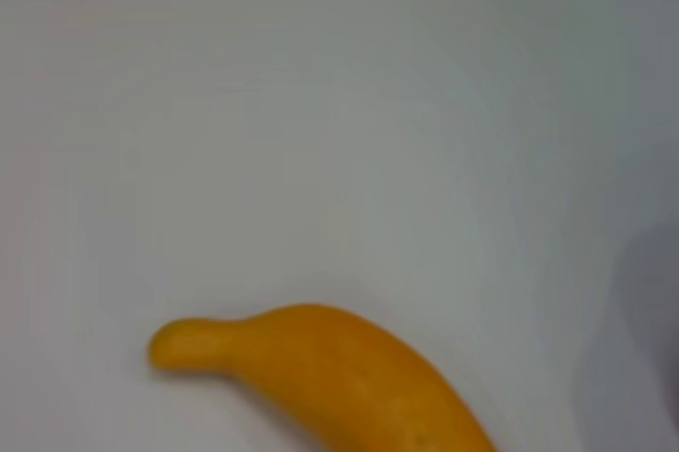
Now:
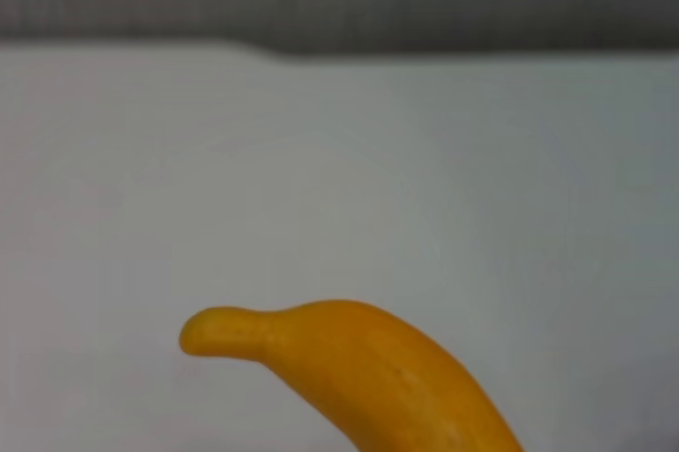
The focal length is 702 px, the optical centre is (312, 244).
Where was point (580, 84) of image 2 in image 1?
out of view
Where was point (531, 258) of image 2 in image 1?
[552, 28]
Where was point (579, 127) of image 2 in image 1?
out of view
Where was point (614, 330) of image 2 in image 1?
[643, 106]
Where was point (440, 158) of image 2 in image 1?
out of view
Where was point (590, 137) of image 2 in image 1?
out of view
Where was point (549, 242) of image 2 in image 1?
[573, 9]
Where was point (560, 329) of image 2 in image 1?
[581, 106]
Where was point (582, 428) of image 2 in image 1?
[599, 212]
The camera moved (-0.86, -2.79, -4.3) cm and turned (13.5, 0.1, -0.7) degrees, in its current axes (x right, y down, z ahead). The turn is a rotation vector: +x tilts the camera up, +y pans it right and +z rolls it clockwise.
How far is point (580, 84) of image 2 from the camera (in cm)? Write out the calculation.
In image 1: out of view, so can't triangulate
Estimated depth ≈ 54.6 cm
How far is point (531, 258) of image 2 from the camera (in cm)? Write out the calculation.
In image 1: (552, 28)
Lens distortion: small
Without the rotation = (552, 28) rotated by (-13.5, -0.1, 0.7) degrees = (542, 203)
Shift in y = 203 - 258 = -55 px
Pixels from centre = 203 - 244 = -41 px
Depth = (focal length * move down - pixels from centre * move ahead) / shift = (702 * (-2.79) - (-41) * (-4.3)) / (-55) = (-1958.58 - 176.3) / (-55) = -2134.88 / (-55) = 38.8 cm
